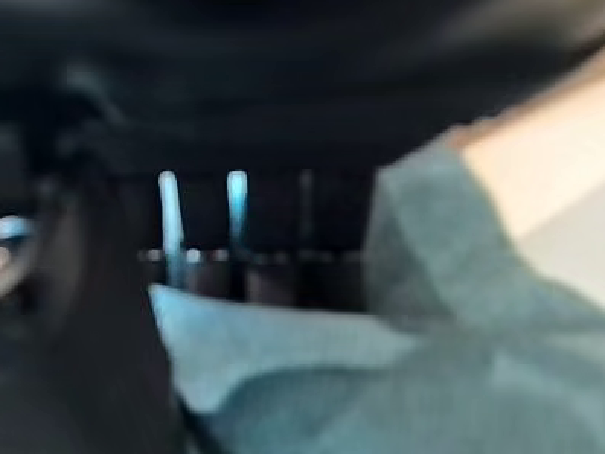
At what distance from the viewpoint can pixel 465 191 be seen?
0.531 feet

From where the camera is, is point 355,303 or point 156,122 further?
point 355,303

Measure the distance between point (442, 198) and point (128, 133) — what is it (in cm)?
11.8

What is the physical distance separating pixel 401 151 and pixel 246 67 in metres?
0.031

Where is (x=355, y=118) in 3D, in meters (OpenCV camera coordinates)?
(0.007, -0.016, 0.068)

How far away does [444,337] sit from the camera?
0.127 metres

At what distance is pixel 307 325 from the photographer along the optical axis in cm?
12.0

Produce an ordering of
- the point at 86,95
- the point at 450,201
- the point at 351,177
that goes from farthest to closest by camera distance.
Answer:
the point at 450,201 > the point at 351,177 > the point at 86,95

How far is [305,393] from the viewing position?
0.374ft

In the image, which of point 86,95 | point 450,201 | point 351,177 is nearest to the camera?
point 86,95

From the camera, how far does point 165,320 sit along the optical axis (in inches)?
4.53

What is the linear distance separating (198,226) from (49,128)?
6.4 cm

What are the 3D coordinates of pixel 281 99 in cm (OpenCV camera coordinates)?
(-0.3, -1.7, 6.3)

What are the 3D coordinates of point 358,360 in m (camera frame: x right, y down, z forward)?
(0.015, 0.035, 0.119)

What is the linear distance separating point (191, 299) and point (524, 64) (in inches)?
3.67

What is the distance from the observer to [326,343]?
4.67 inches

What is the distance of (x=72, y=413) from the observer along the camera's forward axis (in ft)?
0.221

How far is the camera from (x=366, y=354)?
0.120 m

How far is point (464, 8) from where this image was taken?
0.056 metres

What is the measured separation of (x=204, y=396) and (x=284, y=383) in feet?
0.066

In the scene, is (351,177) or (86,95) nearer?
(86,95)

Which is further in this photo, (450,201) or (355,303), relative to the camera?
(450,201)
